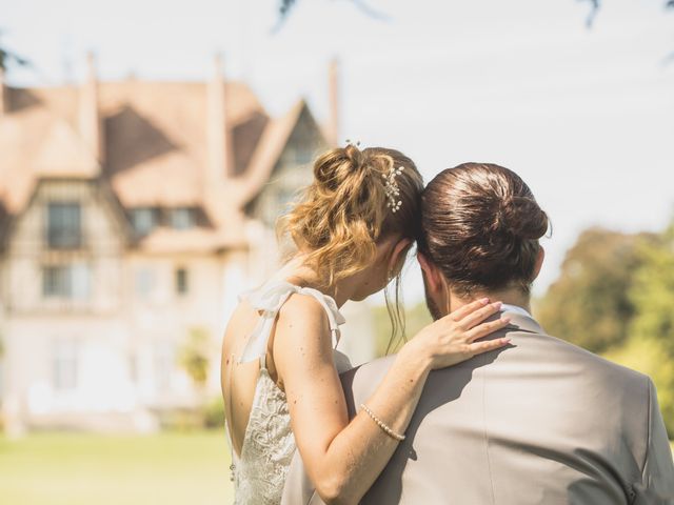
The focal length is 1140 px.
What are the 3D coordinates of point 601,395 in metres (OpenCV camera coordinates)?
(0.53, 0.29, 2.30)

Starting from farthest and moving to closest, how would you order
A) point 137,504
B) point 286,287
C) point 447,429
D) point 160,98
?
1. point 160,98
2. point 137,504
3. point 286,287
4. point 447,429

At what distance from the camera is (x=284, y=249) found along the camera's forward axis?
3.25 meters

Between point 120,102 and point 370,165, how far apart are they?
1628 inches

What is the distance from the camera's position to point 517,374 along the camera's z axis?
2320 mm

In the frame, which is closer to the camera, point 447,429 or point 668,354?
point 447,429

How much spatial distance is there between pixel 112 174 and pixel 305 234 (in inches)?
1545

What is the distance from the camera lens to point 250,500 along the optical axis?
329cm

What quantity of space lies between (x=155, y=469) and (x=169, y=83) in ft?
77.2

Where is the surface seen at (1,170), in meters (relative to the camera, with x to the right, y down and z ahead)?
(-11.89, -2.89, 40.53)

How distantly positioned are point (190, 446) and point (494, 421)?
28.9m

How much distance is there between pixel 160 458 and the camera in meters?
27.1

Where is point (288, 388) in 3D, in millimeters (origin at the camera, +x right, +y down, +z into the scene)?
(-111, 309, 2594)

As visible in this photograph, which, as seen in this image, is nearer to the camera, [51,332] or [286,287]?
[286,287]

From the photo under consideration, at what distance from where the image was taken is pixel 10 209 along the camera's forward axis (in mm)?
39781

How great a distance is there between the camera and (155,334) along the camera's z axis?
40219 millimetres

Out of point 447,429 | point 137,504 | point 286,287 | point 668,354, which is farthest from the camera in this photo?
point 668,354

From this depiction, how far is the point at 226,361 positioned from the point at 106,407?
122 feet

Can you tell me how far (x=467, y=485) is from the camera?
2.29 metres

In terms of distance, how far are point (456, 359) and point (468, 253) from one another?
0.76ft

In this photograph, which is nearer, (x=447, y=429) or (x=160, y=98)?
(x=447, y=429)

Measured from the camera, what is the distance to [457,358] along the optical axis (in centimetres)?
239

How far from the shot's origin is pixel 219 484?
20.3 metres
